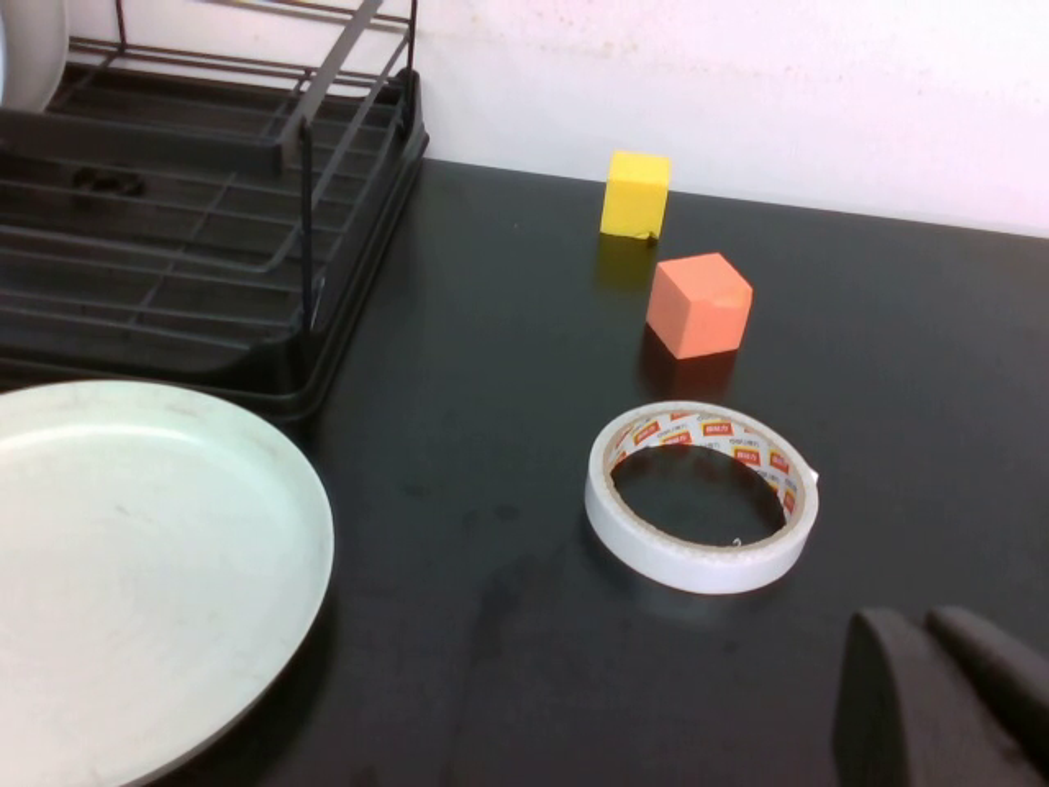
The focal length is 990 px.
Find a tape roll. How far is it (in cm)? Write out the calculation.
Pixel: (690, 566)
Edges: (589, 470), (812, 526)
Size in the image = √((812 - 589)² + (526 - 470)²) = 230 px
Actual size ≈ 9.3 cm
Distance from the camera = focal length × actual size / size in the image = 990 × 9.3 / 230 = 40.0 cm
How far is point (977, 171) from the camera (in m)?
0.665
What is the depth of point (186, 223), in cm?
53.8
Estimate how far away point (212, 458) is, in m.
0.419
